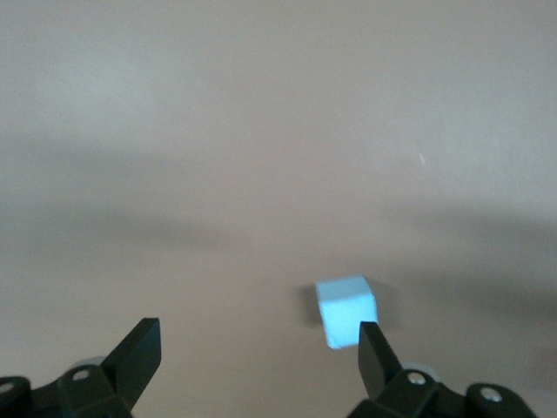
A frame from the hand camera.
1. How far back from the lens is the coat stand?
I'd need a view that shows the coat stand, and this one doesn't.
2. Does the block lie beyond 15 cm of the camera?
yes
